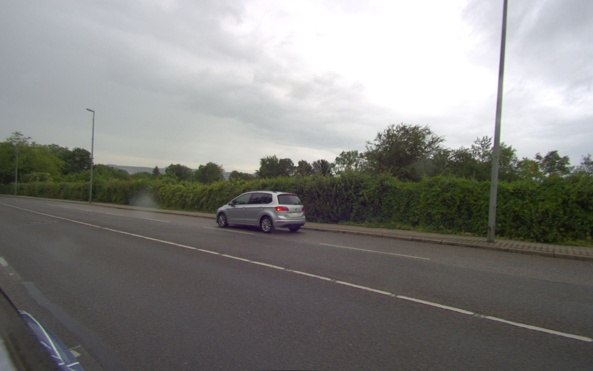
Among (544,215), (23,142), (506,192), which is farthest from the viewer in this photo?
(23,142)

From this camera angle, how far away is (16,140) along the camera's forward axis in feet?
227

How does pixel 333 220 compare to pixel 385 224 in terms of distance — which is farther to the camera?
pixel 333 220

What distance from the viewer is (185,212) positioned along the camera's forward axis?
75.7ft

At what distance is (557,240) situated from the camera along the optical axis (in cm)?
948

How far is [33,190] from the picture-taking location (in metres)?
55.8

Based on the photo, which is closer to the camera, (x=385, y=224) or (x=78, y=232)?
(x=78, y=232)

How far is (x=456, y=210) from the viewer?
1180 cm

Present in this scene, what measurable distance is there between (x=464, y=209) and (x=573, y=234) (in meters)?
3.09

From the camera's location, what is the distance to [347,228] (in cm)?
1359

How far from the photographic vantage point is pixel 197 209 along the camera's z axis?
2286 cm

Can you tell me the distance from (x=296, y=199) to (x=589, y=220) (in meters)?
9.00

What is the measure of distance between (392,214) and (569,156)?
63.3 meters

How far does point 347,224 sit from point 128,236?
903 cm

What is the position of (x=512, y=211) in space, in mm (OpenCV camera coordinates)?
(7530, 882, 10525)

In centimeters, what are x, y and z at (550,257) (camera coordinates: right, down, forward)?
(670, 184, 799)

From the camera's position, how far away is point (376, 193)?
14.1m

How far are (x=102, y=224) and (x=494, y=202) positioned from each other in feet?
50.8

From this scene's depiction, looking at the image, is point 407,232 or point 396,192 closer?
point 407,232

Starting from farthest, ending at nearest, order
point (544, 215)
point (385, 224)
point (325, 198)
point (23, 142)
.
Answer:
point (23, 142) → point (325, 198) → point (385, 224) → point (544, 215)

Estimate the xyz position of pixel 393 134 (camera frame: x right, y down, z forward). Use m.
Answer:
(5.77, -2.74, 17.54)

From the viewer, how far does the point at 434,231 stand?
38.9 feet

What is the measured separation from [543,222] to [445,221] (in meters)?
2.94
